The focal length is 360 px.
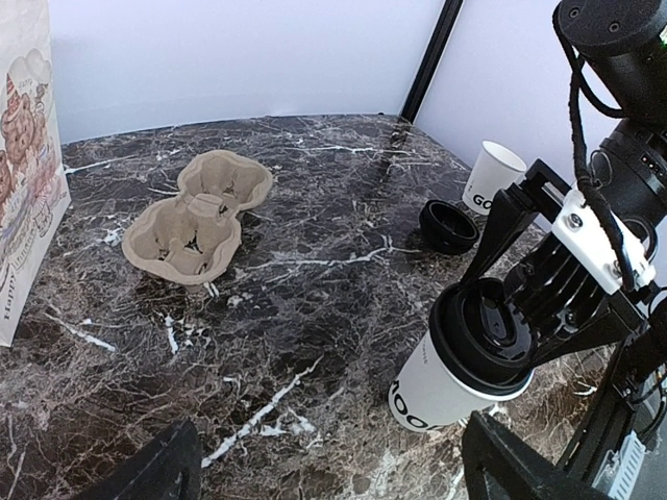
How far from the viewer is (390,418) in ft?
0.94

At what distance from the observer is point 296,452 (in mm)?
246

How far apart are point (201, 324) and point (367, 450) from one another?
18.1 centimetres

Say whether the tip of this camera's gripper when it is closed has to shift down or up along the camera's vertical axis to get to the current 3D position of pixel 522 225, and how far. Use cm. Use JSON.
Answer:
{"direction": "up", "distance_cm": 6.9}

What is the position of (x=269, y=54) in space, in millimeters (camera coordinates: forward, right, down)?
(588, -102, -363)

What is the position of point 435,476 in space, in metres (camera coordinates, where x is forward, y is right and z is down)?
(0.253, 0.094, 0.191)

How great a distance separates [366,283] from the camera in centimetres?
39.7

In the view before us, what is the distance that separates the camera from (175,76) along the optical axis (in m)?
0.52

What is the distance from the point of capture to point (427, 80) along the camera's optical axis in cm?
83.7

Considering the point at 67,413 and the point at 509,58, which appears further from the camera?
the point at 509,58

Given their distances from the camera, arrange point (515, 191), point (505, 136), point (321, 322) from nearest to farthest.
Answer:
point (515, 191), point (321, 322), point (505, 136)

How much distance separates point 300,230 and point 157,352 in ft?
0.74

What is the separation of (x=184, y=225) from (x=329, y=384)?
216mm

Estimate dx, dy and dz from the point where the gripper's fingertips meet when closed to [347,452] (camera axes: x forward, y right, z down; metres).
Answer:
(0.164, 0.016, 0.107)

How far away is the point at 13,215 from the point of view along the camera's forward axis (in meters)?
0.23

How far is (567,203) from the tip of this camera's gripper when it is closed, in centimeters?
12.7

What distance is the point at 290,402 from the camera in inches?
10.89

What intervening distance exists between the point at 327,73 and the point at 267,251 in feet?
1.59

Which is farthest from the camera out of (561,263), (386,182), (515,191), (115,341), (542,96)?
(542,96)

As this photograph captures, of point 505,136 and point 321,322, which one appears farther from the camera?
point 505,136

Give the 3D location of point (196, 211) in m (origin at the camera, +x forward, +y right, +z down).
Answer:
(0.349, -0.131, -0.040)

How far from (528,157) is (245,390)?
74.1 centimetres

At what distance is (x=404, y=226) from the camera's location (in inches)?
19.57

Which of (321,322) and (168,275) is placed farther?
(321,322)

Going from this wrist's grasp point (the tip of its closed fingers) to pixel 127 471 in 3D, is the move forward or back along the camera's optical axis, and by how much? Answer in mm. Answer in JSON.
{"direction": "back", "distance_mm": 31}

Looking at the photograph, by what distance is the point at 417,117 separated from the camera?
912 millimetres

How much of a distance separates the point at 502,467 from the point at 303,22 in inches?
27.64
